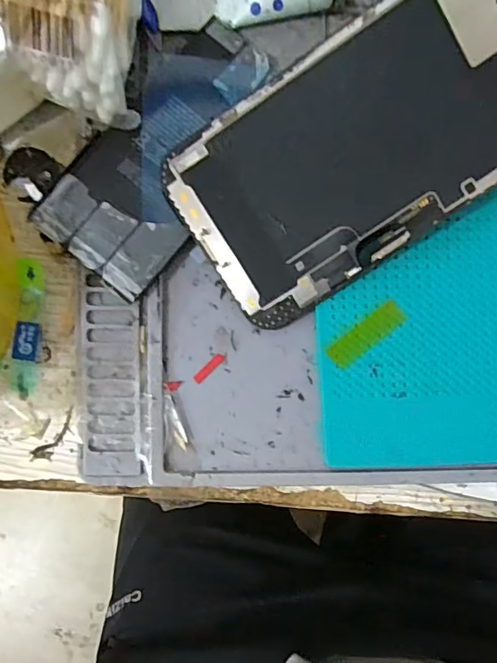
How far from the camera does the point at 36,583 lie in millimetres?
874

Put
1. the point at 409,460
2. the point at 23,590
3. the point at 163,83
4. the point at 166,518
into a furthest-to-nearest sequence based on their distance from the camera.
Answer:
1. the point at 23,590
2. the point at 166,518
3. the point at 163,83
4. the point at 409,460

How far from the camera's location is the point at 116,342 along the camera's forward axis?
0.629 feet

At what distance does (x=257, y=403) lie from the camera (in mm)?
185

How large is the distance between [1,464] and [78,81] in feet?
0.431

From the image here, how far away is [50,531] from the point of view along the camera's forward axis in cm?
90.1

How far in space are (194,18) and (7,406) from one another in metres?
0.157

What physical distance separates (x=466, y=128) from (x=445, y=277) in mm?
49

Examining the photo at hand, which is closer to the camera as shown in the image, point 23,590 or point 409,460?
point 409,460

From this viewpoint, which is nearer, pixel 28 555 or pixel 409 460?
pixel 409 460

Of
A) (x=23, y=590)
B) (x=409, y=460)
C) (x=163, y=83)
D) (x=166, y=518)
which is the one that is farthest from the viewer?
(x=23, y=590)

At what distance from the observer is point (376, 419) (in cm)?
17.9

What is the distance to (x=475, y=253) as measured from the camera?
190 mm

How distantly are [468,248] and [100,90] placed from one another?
0.139 meters

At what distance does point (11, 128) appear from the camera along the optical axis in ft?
0.694

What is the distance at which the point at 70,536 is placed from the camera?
35.71 inches

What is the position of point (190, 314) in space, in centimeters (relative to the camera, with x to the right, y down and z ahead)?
(-2.0, -0.4, 19.2)

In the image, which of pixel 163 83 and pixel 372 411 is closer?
pixel 372 411

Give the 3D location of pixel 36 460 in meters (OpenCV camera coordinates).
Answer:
(-0.076, 0.049, 0.188)

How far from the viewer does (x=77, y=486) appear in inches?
7.36

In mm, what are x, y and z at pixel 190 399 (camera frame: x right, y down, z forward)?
(-21, 26, 186)

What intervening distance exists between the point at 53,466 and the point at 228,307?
8.6 centimetres

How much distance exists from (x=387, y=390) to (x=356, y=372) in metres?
0.013
